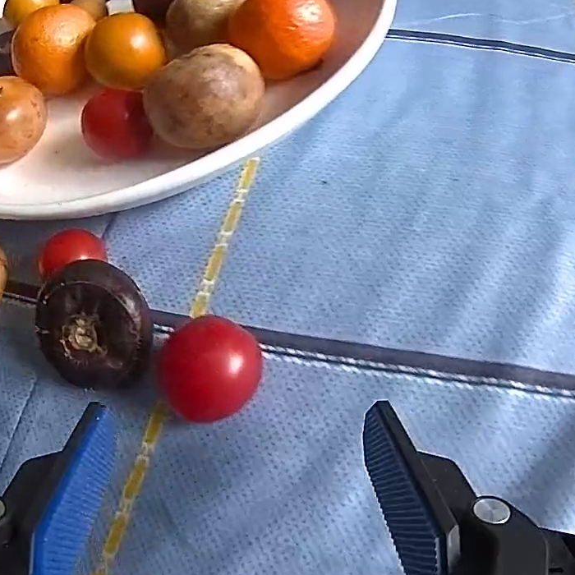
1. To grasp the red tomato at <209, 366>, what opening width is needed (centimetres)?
3.2 cm
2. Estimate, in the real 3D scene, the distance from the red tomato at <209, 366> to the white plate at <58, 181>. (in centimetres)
12.0 cm
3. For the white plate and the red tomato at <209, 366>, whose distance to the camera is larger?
the white plate
